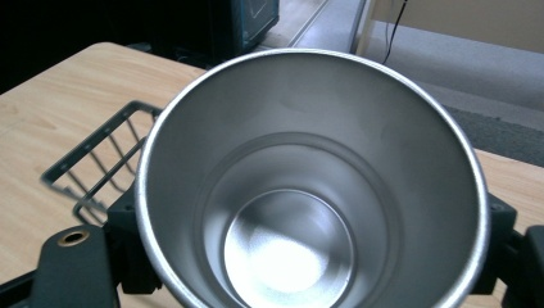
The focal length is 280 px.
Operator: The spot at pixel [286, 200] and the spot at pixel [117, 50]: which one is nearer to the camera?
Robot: The spot at pixel [286, 200].
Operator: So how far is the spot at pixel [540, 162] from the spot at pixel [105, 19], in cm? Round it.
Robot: About 206 centimeters.
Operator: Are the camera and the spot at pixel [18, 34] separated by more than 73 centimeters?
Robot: Yes.
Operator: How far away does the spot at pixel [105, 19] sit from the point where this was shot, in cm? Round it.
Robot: About 129 centimeters.
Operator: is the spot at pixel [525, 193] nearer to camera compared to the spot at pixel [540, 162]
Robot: Yes.
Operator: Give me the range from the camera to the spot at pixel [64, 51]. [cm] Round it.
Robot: About 119 centimeters.
